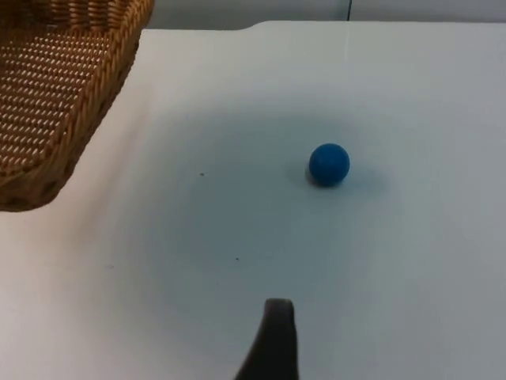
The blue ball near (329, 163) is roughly 1.7 inches across.
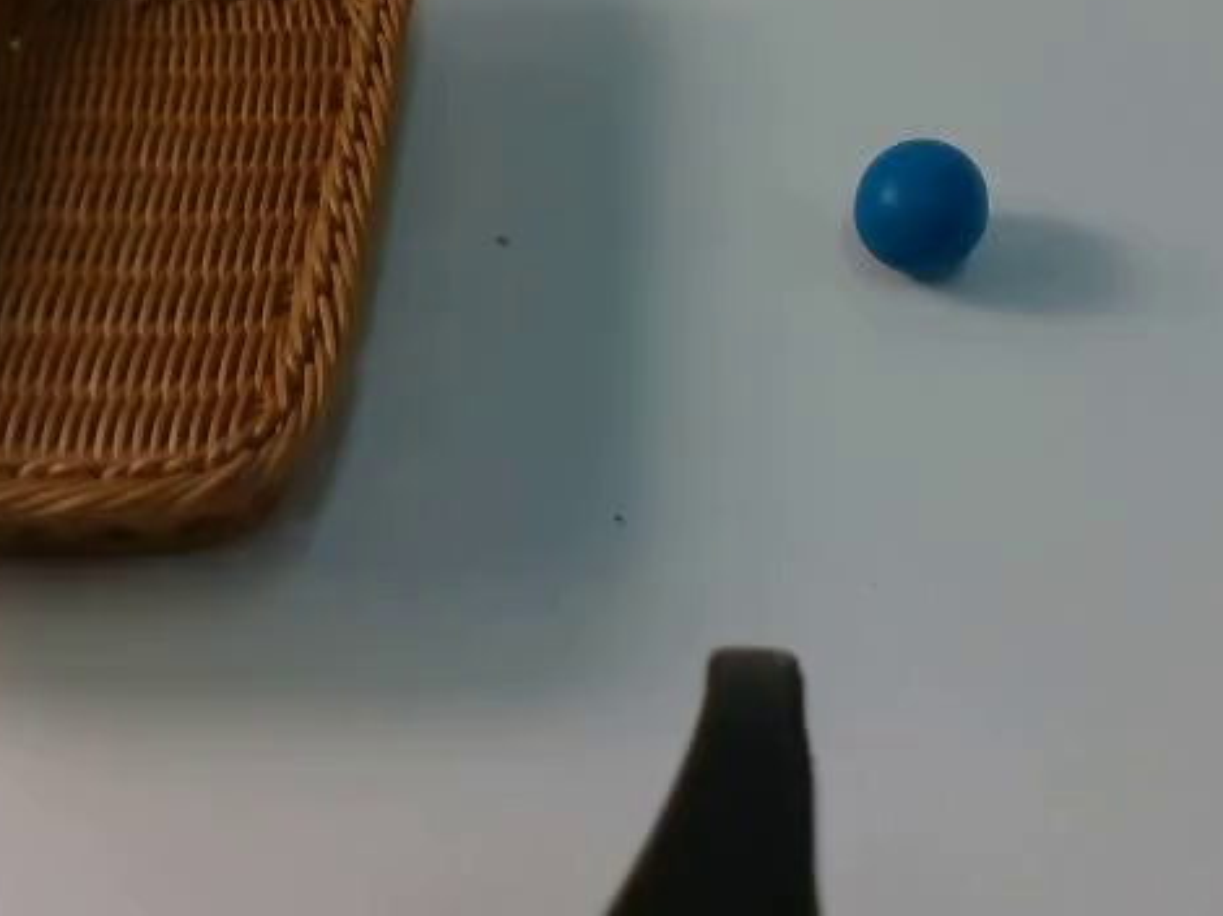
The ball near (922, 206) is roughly 1.7 inches across.
